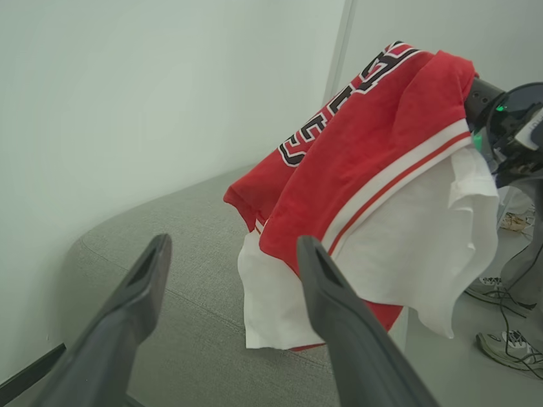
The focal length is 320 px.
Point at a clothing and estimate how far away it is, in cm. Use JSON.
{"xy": [383, 189], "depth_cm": 20.3}
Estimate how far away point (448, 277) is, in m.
0.192
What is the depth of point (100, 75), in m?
0.498
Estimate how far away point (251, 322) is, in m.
0.353
